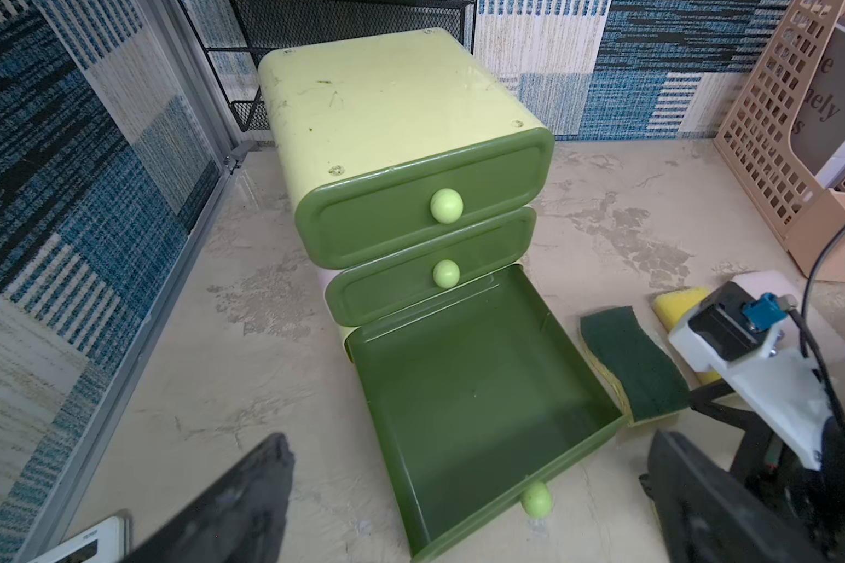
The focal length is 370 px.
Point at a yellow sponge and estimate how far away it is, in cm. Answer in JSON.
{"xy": [670, 306], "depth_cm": 43.9}
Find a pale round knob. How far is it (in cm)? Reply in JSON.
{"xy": [447, 204], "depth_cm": 27.1}
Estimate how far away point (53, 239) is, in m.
0.350
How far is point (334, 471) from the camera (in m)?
0.323
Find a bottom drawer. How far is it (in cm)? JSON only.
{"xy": [491, 407], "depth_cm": 36.1}
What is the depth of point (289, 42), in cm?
56.7
